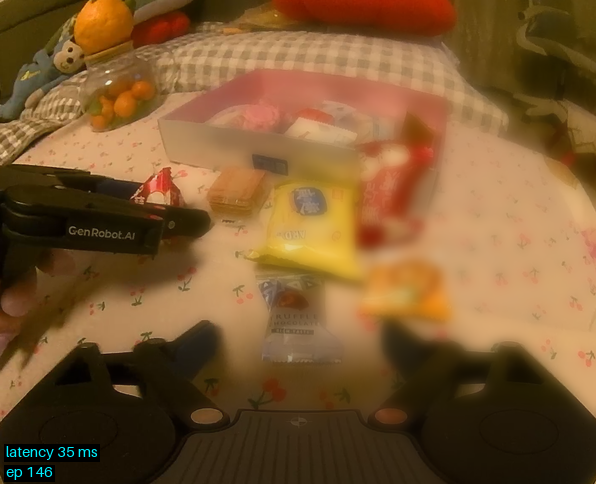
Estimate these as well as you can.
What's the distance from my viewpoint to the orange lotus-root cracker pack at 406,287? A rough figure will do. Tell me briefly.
About 16 centimetres from the camera.
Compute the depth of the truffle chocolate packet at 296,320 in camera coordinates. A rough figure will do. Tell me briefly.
15 centimetres or so.
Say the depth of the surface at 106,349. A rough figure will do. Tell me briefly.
Estimated at 15 centimetres.
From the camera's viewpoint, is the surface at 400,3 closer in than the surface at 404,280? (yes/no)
no
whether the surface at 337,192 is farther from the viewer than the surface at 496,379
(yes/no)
yes
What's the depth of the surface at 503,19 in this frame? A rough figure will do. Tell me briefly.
I'd say 122 centimetres.
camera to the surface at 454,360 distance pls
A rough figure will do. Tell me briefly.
Close to 8 centimetres.
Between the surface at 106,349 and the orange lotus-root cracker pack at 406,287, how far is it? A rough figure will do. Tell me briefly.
I'd say 17 centimetres.
